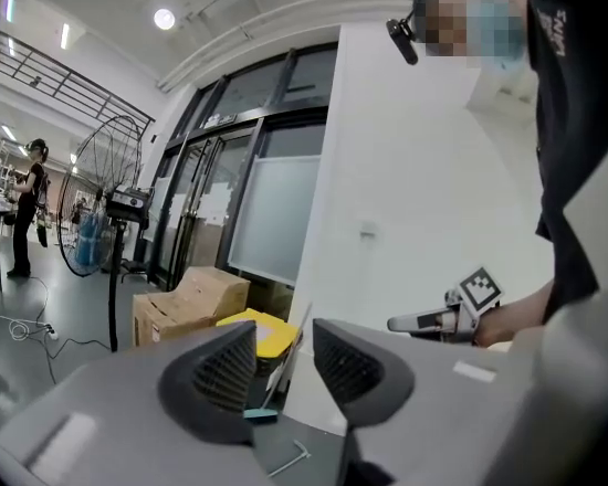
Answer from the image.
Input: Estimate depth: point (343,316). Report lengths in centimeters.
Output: Its depth is about 92.7 centimeters.
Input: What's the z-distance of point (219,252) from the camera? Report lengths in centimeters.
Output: Maybe 156.0 centimeters.
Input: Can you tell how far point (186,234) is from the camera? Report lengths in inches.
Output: Estimated at 70.0 inches.
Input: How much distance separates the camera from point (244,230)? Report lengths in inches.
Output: Its depth is about 63.2 inches.
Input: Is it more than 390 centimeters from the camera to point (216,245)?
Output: no
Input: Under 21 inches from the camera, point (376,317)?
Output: no
